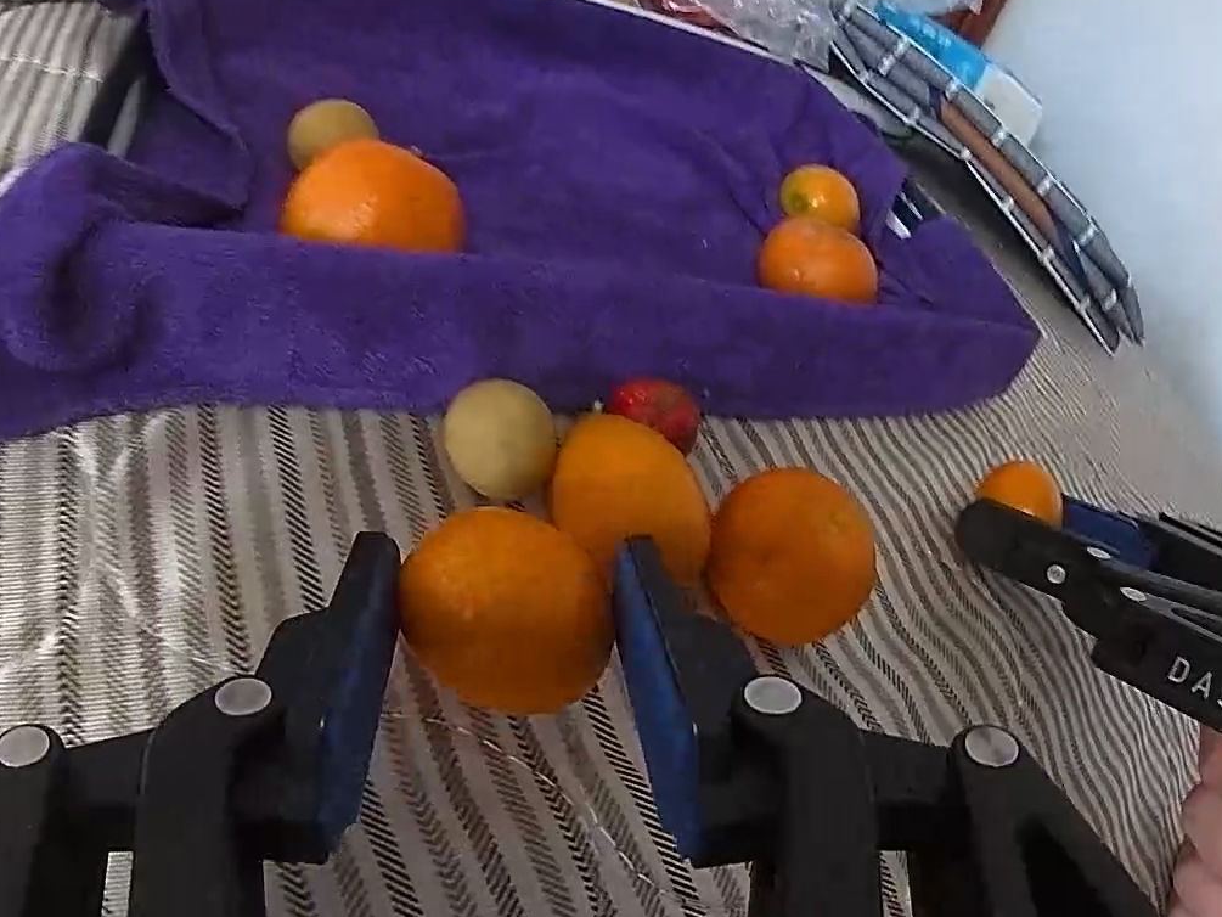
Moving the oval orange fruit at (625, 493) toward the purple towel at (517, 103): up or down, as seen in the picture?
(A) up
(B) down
(A) up

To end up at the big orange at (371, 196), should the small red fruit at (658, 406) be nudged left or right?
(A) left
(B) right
(A) left

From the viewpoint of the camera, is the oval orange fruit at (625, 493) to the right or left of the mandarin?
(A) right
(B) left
(B) left

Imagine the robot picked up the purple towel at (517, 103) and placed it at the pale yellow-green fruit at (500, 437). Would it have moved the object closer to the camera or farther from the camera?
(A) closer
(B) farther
(A) closer

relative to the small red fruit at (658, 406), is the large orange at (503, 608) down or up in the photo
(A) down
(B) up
(A) down

